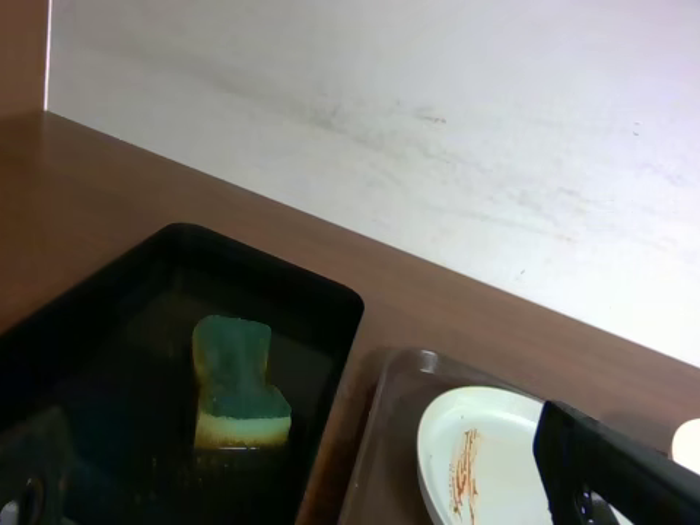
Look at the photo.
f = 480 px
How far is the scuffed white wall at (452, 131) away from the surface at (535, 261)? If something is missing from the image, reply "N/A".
~196 mm
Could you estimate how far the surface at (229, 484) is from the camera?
~261 mm
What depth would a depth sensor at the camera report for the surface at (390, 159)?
~602 mm
